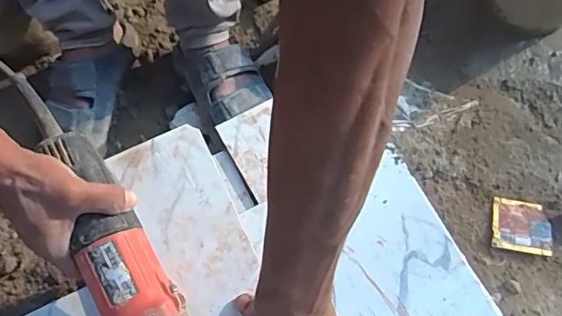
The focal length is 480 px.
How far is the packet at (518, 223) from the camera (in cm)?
73.2
